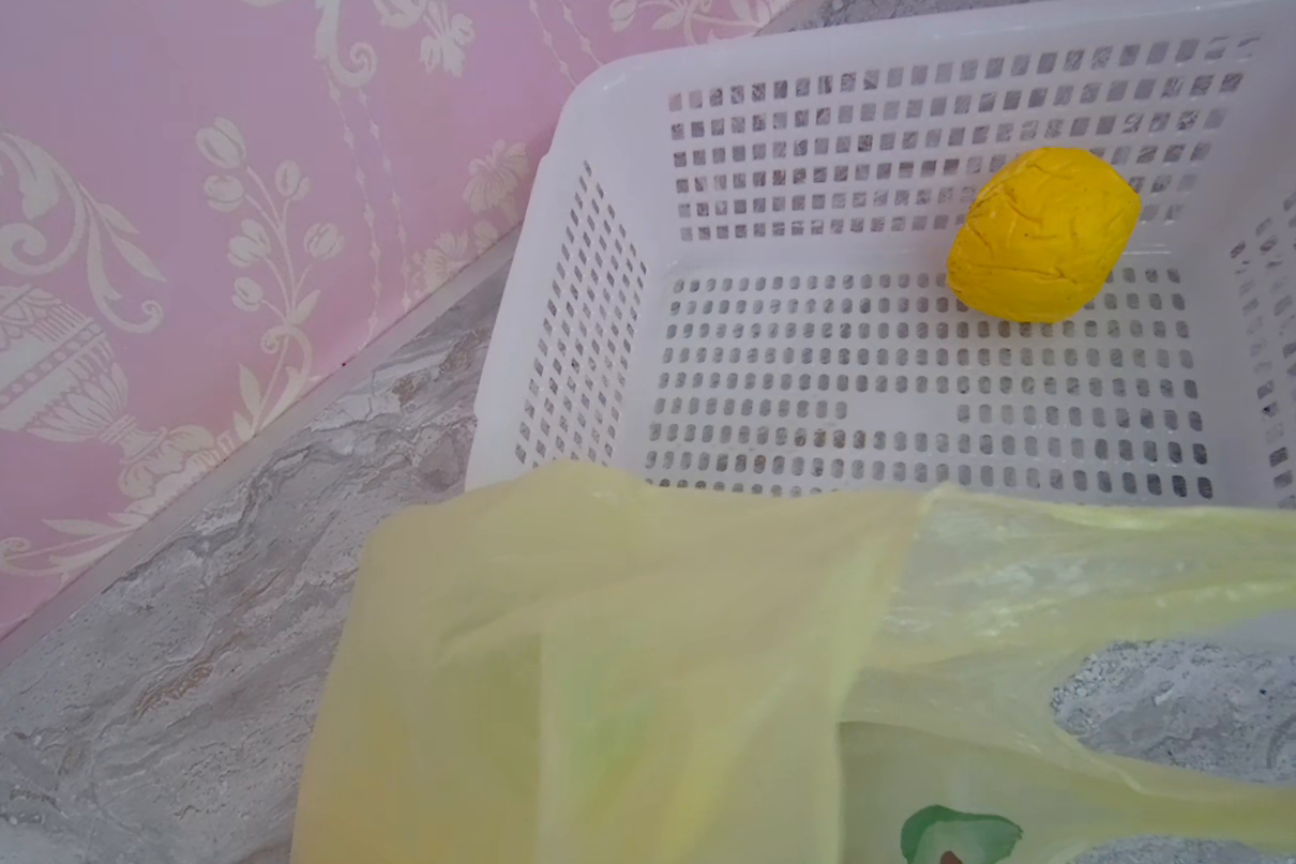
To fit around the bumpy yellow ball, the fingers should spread 2.5 inches.
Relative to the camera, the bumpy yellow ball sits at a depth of 12.6 inches.
